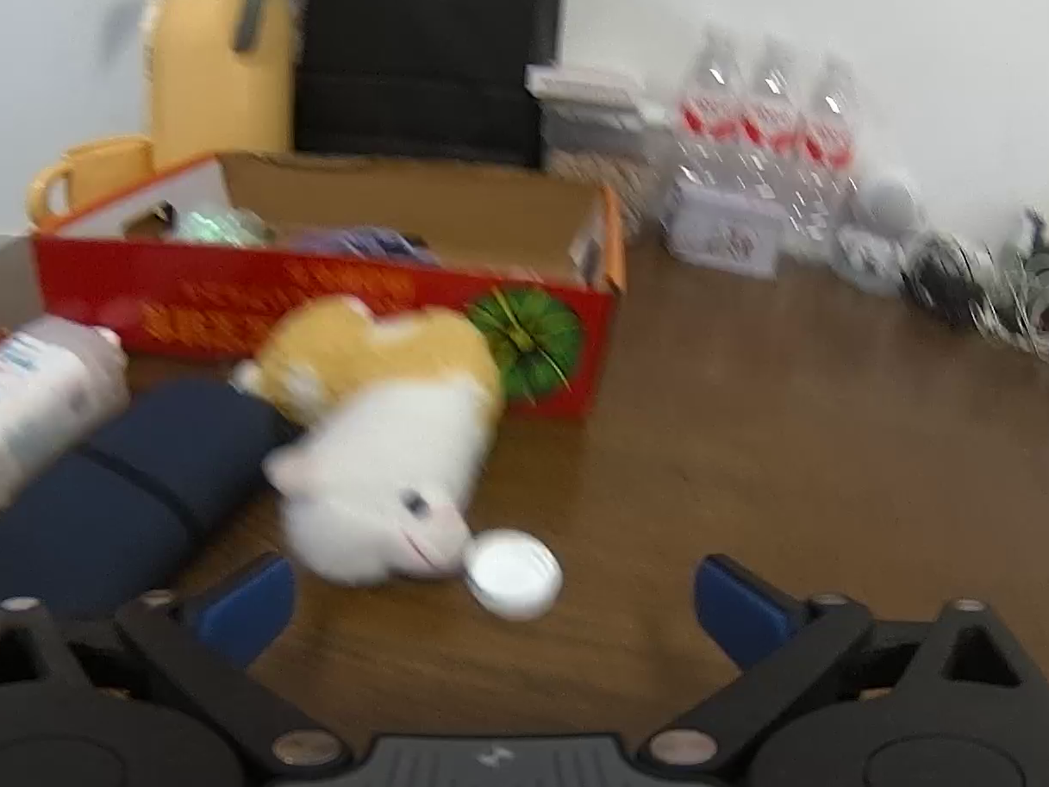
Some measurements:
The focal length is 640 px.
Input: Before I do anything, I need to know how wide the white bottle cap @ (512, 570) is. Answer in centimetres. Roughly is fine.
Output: 3 centimetres
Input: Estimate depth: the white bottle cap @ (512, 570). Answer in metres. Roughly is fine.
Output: 0.21 metres
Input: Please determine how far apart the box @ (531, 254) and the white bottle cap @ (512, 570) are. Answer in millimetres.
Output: 338 millimetres
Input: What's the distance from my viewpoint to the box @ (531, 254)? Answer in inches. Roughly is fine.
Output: 20 inches
